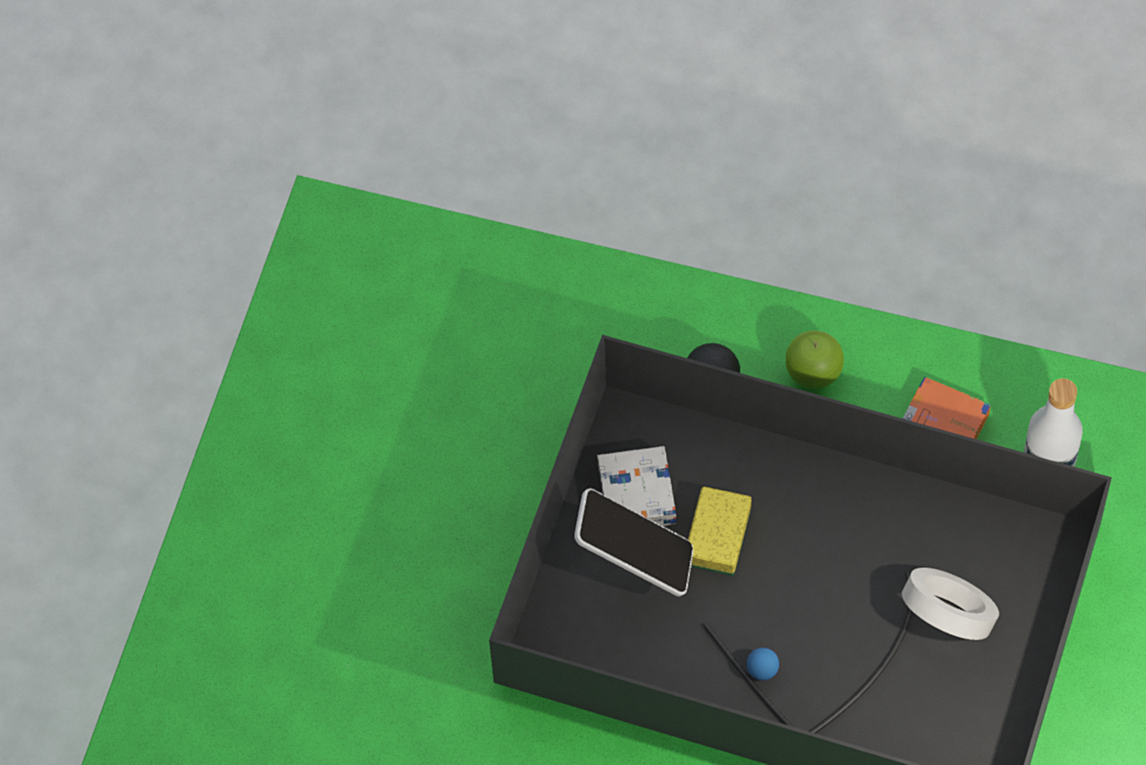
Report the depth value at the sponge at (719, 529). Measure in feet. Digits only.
13.7
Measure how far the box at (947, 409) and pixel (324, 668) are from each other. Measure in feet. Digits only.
2.6
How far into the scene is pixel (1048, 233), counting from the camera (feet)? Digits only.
16.7
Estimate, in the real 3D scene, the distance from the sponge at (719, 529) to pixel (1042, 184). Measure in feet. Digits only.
3.8
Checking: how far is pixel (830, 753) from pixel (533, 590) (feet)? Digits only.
1.4
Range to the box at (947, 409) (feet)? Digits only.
14.0
